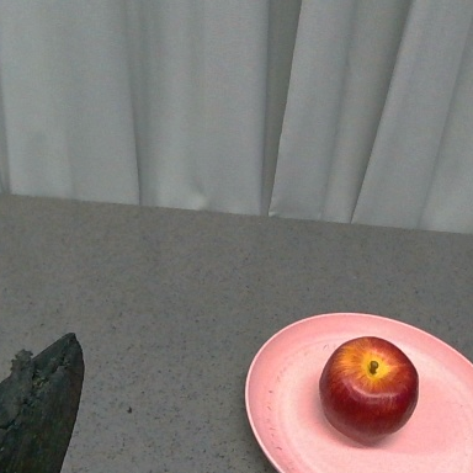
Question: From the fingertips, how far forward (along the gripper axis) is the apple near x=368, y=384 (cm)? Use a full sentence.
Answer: The approach-axis offset between the TCP and the apple near x=368, y=384 is 20.2 cm.

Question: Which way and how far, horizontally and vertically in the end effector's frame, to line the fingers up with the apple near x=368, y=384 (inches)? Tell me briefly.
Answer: It's 3.6 in to the right and 8.0 in down.

